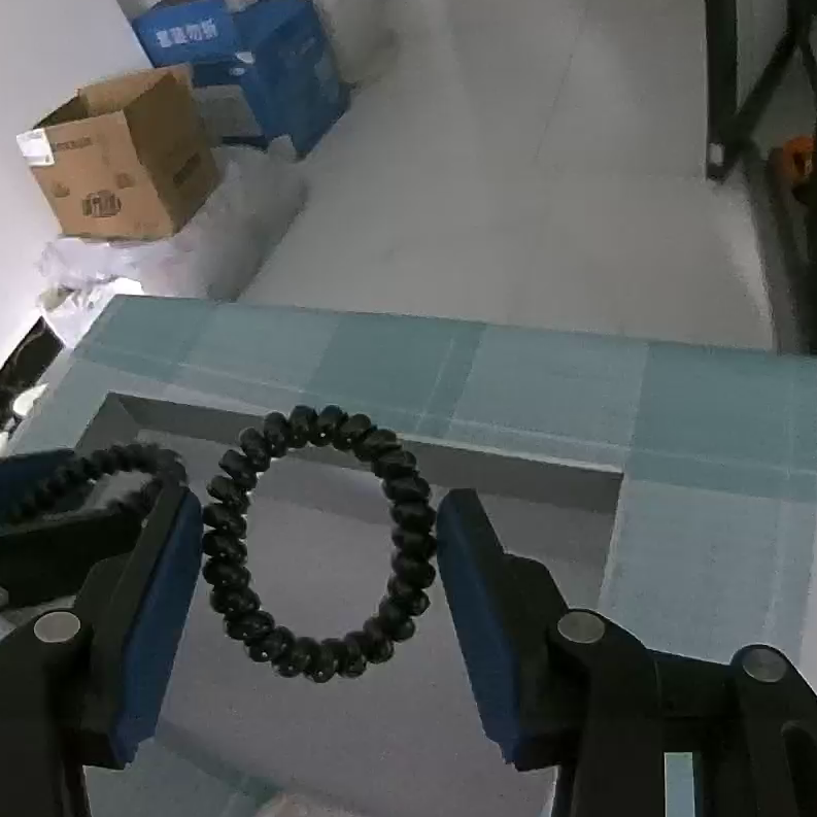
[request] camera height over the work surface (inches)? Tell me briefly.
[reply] It's 8 in up.
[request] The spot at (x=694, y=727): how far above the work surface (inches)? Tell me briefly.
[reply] It's 5 in up.
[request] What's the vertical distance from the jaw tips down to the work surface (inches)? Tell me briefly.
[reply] The tips are 4 in up.
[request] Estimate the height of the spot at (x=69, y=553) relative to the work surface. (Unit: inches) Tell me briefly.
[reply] It's 4 in up.
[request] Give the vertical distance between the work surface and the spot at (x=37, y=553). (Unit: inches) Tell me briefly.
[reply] It's 4 in up.
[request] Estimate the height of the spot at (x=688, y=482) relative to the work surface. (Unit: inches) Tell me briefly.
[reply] It's 0 in up.
